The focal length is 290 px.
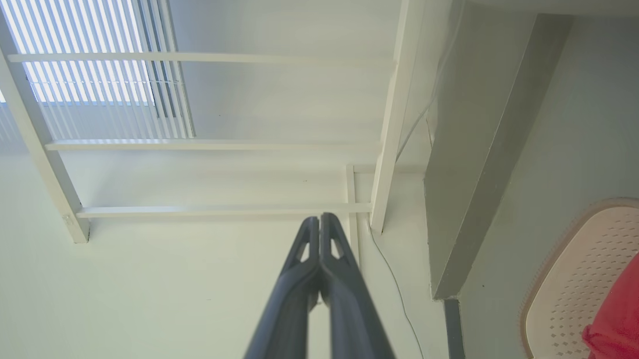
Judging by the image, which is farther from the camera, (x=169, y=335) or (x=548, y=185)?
(x=169, y=335)

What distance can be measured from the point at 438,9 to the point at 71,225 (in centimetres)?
118.0

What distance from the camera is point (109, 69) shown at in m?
0.682

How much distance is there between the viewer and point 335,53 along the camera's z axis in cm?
87.0

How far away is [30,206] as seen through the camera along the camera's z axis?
807 millimetres

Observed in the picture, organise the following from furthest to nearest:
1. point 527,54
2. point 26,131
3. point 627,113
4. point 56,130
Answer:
point 56,130, point 26,131, point 527,54, point 627,113

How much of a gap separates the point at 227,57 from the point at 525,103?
0.625m

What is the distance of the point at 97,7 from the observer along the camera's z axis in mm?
608

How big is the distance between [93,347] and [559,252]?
103.4cm

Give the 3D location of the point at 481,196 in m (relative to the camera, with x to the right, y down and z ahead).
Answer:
(0.381, 0.039, 0.667)

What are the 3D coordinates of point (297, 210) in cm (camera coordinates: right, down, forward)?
(-6.7, 9.4, 85.0)

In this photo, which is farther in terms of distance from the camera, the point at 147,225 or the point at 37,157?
the point at 147,225

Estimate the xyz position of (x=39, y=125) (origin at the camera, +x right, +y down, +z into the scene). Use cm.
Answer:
(-66.5, -12.9, 63.7)

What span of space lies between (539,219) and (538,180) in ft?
0.256

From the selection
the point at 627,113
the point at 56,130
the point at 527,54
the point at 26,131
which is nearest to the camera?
the point at 627,113

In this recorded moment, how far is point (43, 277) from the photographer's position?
75.8cm

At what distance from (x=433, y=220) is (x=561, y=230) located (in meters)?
0.368

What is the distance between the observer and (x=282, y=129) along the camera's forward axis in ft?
3.156

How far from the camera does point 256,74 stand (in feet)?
2.900

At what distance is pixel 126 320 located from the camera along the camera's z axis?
2.462 feet

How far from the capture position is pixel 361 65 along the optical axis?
64.1 centimetres

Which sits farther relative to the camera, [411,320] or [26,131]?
[411,320]

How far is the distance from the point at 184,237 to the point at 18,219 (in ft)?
1.629
